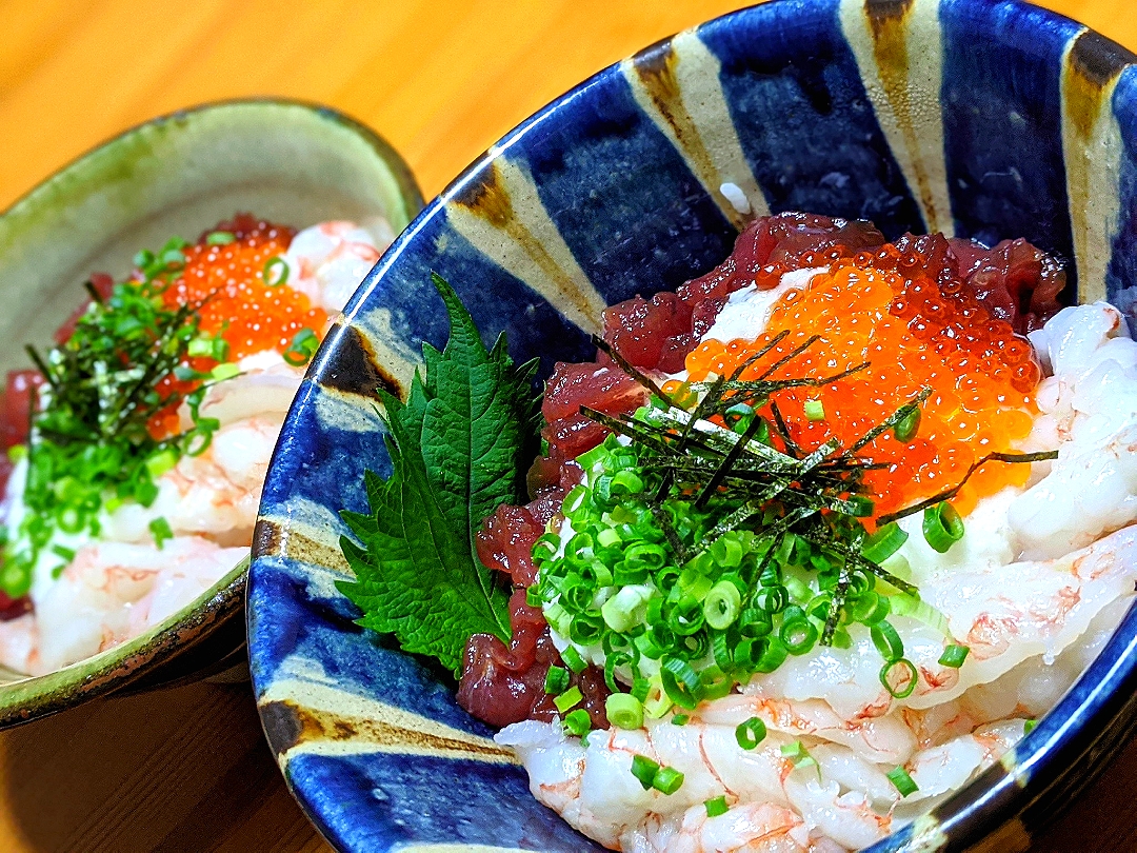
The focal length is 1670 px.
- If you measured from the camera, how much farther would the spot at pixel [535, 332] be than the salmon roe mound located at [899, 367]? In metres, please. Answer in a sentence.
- Behind the salmon roe mound located at [899, 367], at a greater camera distance, sits the spot at pixel [535, 332], by 0.039 m.
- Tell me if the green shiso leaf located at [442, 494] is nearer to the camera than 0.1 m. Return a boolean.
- False
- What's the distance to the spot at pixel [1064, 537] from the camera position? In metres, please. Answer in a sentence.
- In this image, the depth of the spot at pixel [1064, 537] is roughly 0.221 m.
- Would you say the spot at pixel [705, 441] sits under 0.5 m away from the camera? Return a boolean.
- True
